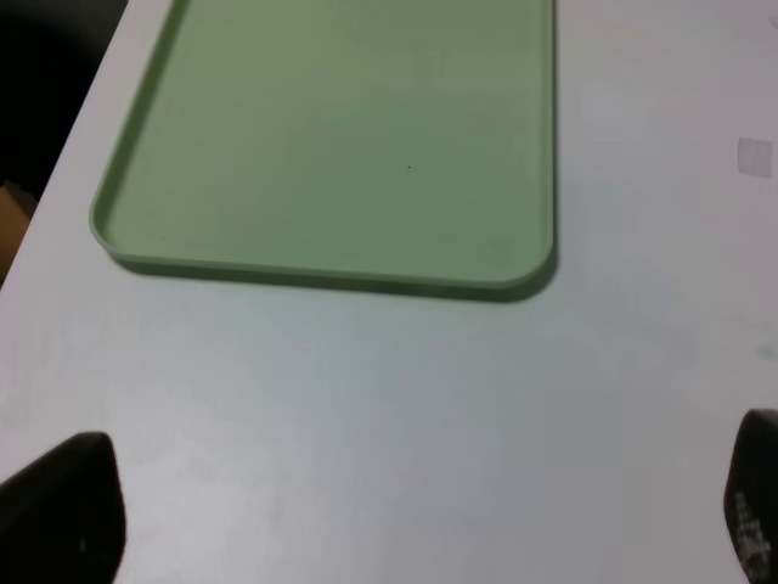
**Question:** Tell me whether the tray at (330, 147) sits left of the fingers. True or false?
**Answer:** true

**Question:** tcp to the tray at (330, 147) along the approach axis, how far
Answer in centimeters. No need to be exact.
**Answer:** 35 cm

